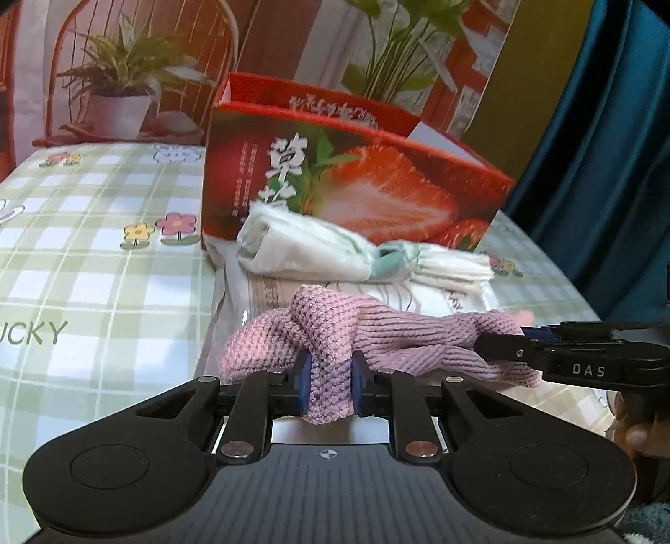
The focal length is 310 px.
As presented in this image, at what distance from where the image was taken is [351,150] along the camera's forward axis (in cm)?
22.0

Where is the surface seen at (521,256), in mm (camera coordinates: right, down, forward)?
(330, -46, 467)

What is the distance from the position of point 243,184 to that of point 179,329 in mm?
114

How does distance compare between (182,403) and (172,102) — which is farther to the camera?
(172,102)

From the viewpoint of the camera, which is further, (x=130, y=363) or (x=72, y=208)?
(x=72, y=208)

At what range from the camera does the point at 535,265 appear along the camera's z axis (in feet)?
1.526

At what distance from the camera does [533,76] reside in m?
0.508

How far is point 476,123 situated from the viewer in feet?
1.962

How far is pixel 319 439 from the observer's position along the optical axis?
154mm

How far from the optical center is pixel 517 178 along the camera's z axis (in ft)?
2.364

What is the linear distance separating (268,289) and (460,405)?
0.152m

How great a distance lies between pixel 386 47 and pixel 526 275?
1.558ft

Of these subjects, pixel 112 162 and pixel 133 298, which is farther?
pixel 112 162

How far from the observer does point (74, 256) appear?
0.197m

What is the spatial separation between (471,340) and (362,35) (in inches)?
21.49

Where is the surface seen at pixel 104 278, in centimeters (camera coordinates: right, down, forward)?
(-17.2, -0.3, 19.4)

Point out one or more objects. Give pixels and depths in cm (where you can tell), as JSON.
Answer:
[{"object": "green band", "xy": [388, 264]}, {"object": "green checked cloth", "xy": [96, 260], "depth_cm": 20.4}, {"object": "pink knitted cloth", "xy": [377, 335], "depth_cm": 15.8}, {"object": "open red strawberry box", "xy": [356, 176], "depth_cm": 23.6}, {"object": "white plastic packet", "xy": [419, 297], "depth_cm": 23.8}, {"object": "dark blue curtain", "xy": [607, 168]}]

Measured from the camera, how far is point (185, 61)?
15.25 inches
